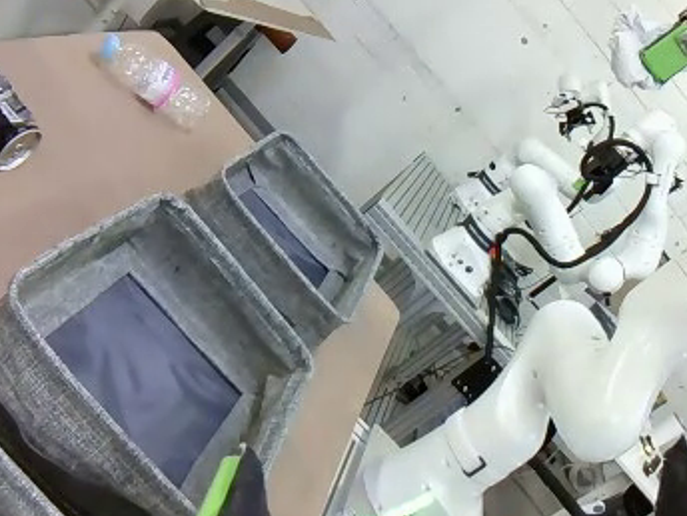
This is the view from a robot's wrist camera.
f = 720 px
depth of pixel x=110, y=341 ... 59 centimetres
depth of pixel x=12, y=497 ... 35 centimetres
depth of pixel x=244, y=13 ... 223 centimetres
depth of pixel x=488, y=249 ... 208 centimetres
depth of pixel x=420, y=145 ... 370 centimetres
depth of pixel x=554, y=327 ... 92 centimetres
distance from camera to pixel x=70, y=497 ... 44 centimetres
pixel x=420, y=145 / pixel x=110, y=341 distance ... 323 centimetres
